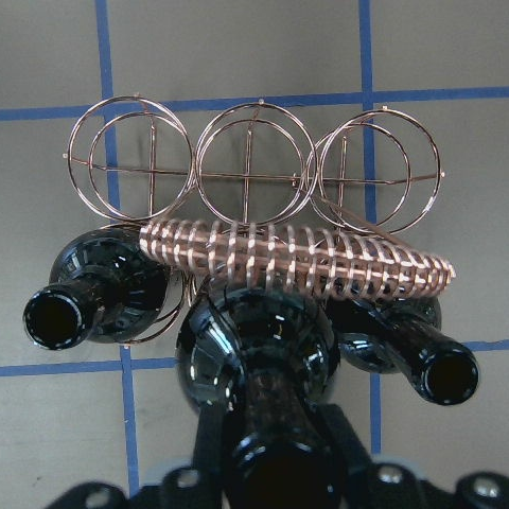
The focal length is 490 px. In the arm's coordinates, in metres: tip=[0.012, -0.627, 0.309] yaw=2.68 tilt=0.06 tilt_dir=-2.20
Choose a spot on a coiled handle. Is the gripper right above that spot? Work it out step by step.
Coiled handle: pixel (318, 260)
Where the gripper would land: (245, 305)
Gap right in the picture ≈ 0.012 m
Gap up in the picture ≈ 0.059 m
Picture right, in the arm's axes = (cos(yaw), sin(yaw)) = (cos(2.68), sin(2.68)) = (-0.895, 0.445)
Picture up, in the arm's axes = (-sin(yaw), cos(yaw)) = (-0.445, -0.895)
Move = gap right · picture right + gap up · picture up = 0.012 · (-0.895, 0.445) + 0.059 · (-0.445, -0.895) = (-0.037, -0.047) m
Goal = tip + move = (0.012, -0.627) + (-0.037, -0.047) = (-0.025, -0.674) m
Distance to move = √((-0.037)² + (-0.047)²) = 0.060 m
Lined up (within 0.02 m)? 0.060 ≥ 0.02, so no
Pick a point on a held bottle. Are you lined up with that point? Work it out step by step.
Held bottle: pixel (259, 351)
Where the gripper would land: (245, 305)
Gap right in the picture ≈ -0.002 m
Gap up in the picture ≈ 0.022 m (measured parallel to the ground, though from here the point appears below the landing spot)
Picture right, in the arm's axes = (cos(yaw), sin(yaw)) = (cos(2.68), sin(2.68)) = (-0.895, 0.445)
Picture up, in the arm's axes = (-sin(yaw), cos(yaw)) = (-0.445, -0.895)
Move = gap right · picture right + gap up · picture up = -0.002 · (-0.895, 0.445) + 0.022 · (-0.445, -0.895) = (-0.008, -0.021) m
Goal = tip + move = (0.012, -0.627) + (-0.008, -0.021) = (0.004, -0.648) m
Distance to move = √((-0.008)² + (-0.021)²) = 0.022 m
Lined up (within 0.02 m)? 0.022 ≥ 0.02, so no
